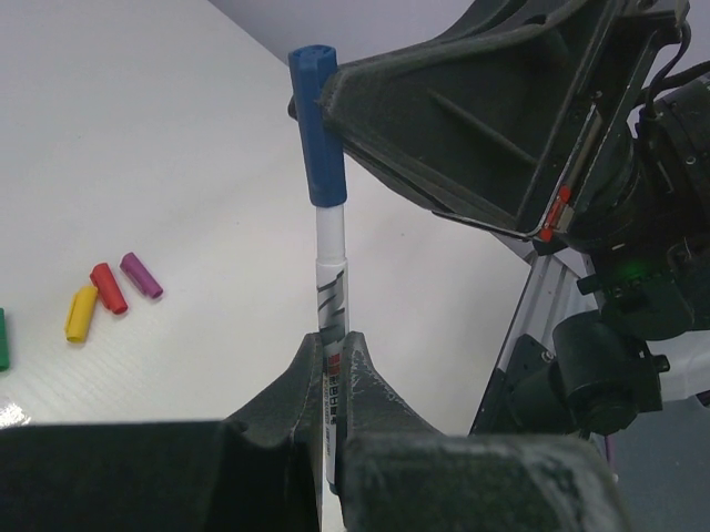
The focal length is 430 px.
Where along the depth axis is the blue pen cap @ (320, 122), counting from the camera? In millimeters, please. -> 114 mm
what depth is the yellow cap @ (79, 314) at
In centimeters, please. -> 30.0 cm
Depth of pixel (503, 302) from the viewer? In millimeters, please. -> 542 mm
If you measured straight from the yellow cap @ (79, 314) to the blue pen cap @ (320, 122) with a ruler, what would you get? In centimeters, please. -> 27.3 cm
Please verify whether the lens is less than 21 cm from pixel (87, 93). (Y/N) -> N
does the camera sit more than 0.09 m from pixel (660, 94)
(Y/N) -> Y
